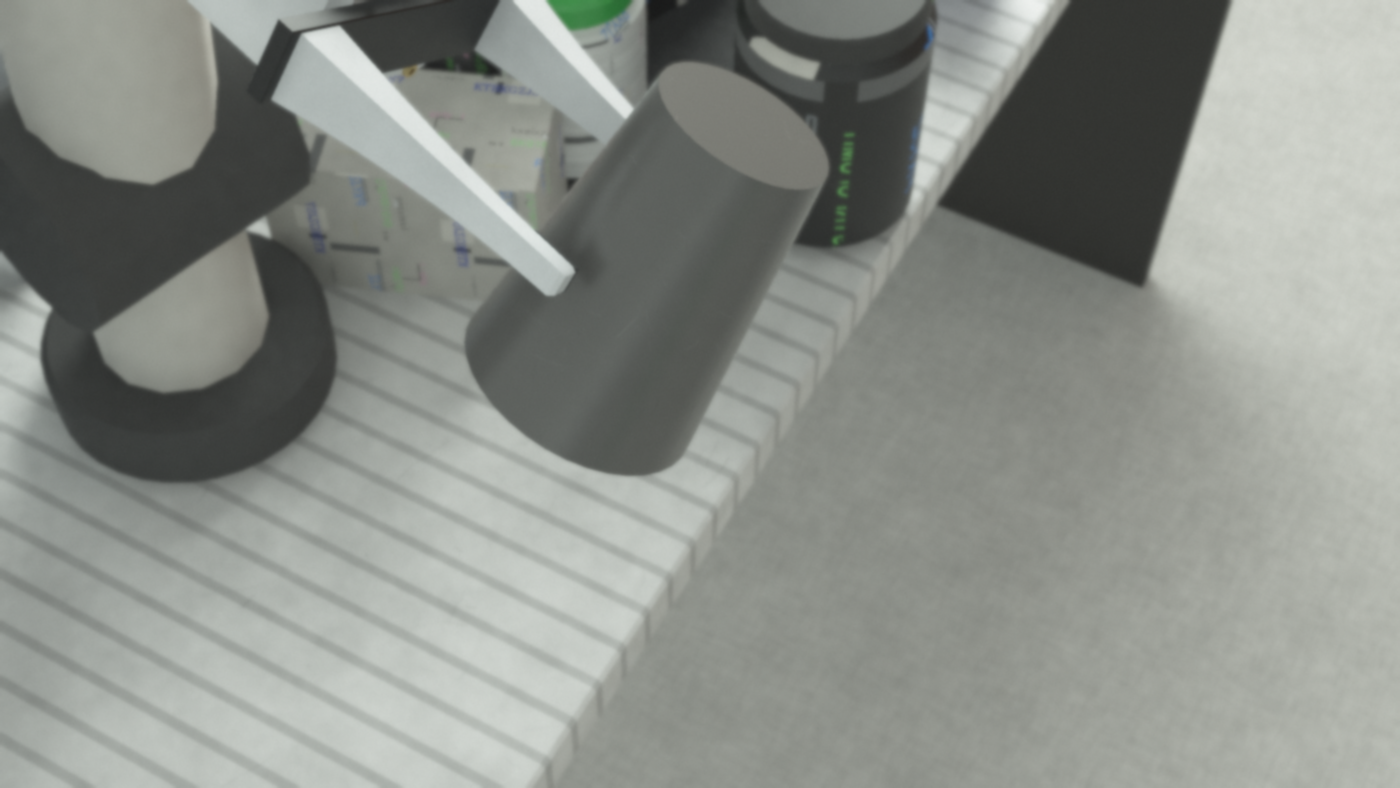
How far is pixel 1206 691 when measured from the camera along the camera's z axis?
1648 mm

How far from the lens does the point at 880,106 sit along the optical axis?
0.846 metres

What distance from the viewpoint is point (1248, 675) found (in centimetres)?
165.7

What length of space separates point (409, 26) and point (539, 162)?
33.1cm

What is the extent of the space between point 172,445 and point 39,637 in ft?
0.311

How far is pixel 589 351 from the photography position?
0.487 m

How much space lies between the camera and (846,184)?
2.888 feet

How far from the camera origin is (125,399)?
2.698 feet

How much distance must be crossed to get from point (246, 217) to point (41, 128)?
3.64 inches

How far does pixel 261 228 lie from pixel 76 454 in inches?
5.81

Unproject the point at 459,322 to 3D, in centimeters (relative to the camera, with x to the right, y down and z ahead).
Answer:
(-11.2, -3.3, 89.5)

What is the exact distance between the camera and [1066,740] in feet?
5.309

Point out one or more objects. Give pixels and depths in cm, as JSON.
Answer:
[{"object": "cup", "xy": [651, 274], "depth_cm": 47.5}]

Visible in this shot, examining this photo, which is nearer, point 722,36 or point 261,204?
point 261,204

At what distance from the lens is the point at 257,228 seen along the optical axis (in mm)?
928

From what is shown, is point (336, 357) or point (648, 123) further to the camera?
point (336, 357)

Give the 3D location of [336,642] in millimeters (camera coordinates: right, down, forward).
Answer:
(-149, 102, 793)

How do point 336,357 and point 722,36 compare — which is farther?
point 722,36
